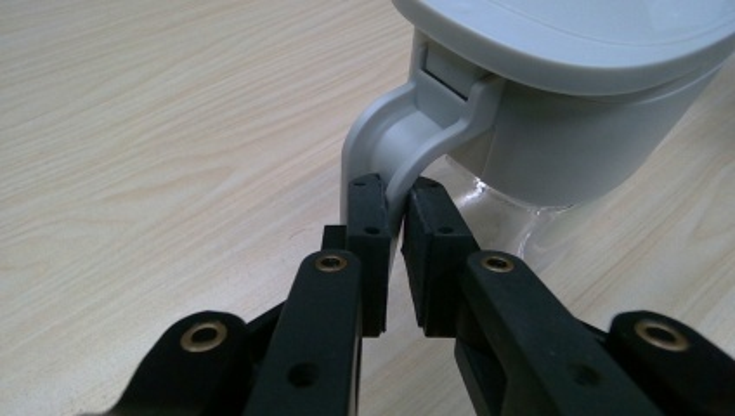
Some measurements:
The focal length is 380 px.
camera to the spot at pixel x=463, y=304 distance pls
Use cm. Approx. 8.1 centimetres.
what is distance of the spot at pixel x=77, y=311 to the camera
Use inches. Approx. 6.3 inches.
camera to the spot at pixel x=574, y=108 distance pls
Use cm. Approx. 8.7 centimetres.
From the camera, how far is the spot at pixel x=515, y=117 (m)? Approx. 0.095 metres.
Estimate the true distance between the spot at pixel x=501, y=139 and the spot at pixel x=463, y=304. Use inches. Approx. 1.8 inches.
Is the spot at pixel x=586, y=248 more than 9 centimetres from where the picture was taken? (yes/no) Yes.
